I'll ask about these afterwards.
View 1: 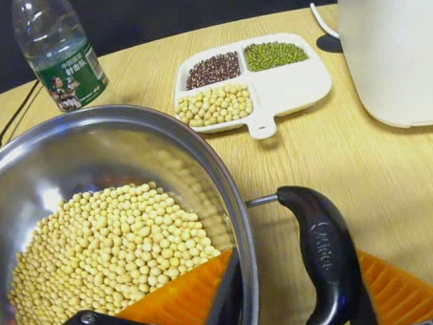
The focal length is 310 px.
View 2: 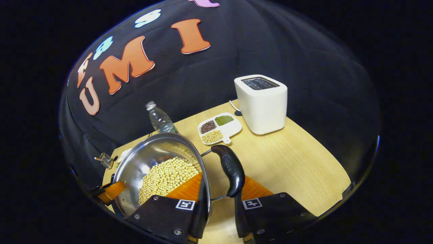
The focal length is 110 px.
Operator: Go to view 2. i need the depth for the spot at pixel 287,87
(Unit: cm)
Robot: It's roughly 22.9 cm from the lens.
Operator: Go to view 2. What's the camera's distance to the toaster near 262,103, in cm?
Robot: Looks like 24.8 cm.
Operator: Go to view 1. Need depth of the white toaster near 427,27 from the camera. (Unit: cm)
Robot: Roughly 13.1 cm from the viewpoint.
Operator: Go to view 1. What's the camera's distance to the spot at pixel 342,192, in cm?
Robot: 19.2 cm or so.
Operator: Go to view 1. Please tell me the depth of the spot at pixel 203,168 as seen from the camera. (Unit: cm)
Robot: About 16.6 cm.
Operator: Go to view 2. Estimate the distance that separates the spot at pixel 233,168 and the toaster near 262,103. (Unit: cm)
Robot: That's roughly 20.6 cm.
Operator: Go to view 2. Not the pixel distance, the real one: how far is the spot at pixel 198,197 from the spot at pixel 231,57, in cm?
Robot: Around 65.5 cm, point to point.
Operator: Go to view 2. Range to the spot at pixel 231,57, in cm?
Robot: 49.0 cm, roughly.
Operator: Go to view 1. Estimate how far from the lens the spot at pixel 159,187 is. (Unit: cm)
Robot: About 22.6 cm from the camera.
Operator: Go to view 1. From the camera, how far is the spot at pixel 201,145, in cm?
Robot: Looks like 16.3 cm.
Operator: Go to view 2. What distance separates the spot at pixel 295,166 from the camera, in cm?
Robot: Around 20.0 cm.
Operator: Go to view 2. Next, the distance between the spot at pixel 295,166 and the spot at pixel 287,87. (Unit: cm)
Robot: Somewhere around 23.0 cm.
